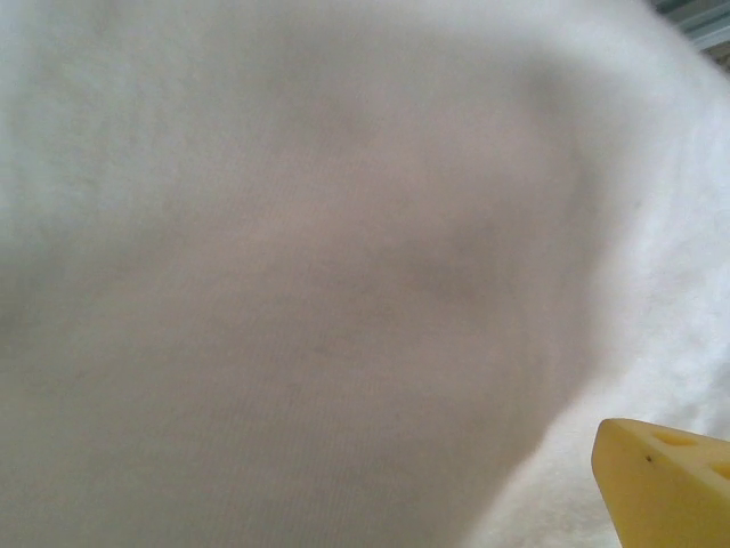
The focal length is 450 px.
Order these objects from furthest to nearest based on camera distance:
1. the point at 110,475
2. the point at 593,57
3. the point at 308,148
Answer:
the point at 593,57 → the point at 308,148 → the point at 110,475

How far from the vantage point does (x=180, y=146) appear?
0.148m

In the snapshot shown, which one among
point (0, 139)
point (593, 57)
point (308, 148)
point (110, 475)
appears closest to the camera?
point (110, 475)

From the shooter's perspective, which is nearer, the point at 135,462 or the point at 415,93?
the point at 135,462

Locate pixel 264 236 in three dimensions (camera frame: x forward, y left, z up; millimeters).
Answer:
(161, 38, 13)

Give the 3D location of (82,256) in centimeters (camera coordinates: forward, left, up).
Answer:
(13.3, 8.6, 0.5)

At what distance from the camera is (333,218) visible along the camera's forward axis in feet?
0.572

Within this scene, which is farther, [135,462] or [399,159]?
[399,159]

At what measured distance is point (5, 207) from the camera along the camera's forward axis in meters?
0.123

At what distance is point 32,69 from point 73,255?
54mm

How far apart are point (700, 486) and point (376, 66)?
0.178 meters

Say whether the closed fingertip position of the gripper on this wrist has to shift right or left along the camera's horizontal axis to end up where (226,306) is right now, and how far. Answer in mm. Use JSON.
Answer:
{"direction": "left", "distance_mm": 50}

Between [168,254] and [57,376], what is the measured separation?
0.156 feet

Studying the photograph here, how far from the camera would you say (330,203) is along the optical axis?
0.175 m

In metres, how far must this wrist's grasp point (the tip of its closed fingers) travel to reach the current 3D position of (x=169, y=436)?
0.082

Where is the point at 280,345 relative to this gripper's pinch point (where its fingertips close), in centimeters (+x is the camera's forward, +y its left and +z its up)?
(6.7, 3.3, 1.0)

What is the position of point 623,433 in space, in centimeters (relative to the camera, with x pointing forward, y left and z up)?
(8.5, -4.9, -3.1)

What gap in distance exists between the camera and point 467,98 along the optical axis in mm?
214

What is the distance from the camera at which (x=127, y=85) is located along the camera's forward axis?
13.9 centimetres

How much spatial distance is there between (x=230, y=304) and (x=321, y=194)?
2.13 inches

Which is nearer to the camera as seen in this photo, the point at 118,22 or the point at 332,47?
the point at 118,22

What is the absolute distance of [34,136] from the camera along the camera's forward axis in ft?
0.416

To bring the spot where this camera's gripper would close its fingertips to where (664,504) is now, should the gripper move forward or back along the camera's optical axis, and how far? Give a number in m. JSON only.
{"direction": "back", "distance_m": 0.020}

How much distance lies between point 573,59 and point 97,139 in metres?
0.245

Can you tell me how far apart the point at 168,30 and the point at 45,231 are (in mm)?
75

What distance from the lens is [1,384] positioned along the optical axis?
123mm

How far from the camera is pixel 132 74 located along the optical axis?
0.140 m
